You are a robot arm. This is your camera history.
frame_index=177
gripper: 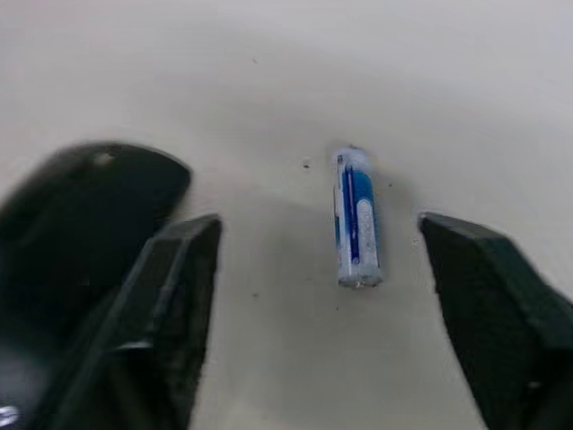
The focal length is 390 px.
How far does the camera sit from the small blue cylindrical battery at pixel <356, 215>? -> Roughly 124 mm.
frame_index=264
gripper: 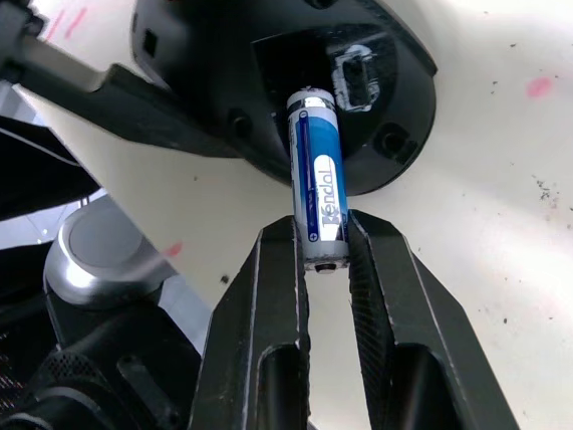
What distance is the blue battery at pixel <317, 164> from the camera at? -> Roughly 97 mm.
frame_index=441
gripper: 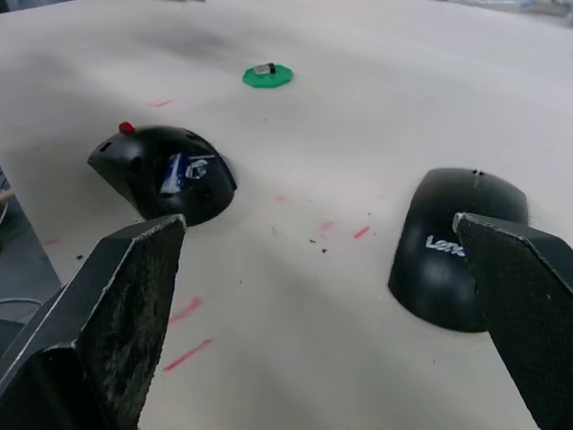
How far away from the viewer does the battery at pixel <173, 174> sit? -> Roughly 221 mm.
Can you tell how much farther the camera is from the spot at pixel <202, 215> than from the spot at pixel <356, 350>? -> Roughly 62 mm.
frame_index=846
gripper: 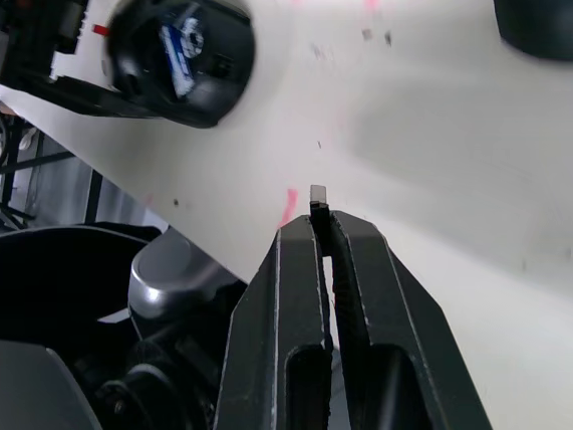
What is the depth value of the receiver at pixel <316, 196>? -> Roughly 111 mm.
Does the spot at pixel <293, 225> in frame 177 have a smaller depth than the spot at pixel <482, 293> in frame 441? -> No.
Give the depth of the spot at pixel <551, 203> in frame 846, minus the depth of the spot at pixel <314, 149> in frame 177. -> -34 mm.
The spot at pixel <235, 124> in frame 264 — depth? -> Roughly 115 mm.
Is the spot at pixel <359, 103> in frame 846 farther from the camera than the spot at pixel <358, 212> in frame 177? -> Yes.
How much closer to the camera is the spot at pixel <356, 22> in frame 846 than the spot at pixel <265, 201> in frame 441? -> 83 mm.
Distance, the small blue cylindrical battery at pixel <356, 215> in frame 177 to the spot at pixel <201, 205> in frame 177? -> Roughly 53 mm.
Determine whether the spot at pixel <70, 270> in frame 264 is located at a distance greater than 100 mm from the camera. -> Yes.
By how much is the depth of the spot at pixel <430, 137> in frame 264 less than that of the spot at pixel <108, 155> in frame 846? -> 131 mm.
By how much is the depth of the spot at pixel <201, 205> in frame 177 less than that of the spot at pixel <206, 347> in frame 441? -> 27 mm.
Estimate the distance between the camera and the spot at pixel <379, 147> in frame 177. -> Roughly 147 mm.
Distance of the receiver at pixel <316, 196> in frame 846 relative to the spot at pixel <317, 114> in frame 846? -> Roughly 60 mm.
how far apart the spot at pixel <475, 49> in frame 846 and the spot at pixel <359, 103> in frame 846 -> Roughly 42 mm.
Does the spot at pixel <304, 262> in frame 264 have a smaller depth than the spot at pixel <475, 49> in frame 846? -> Yes.
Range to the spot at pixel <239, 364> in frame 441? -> Roughly 156 mm.
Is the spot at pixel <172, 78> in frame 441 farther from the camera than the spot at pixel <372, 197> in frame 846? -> Yes.
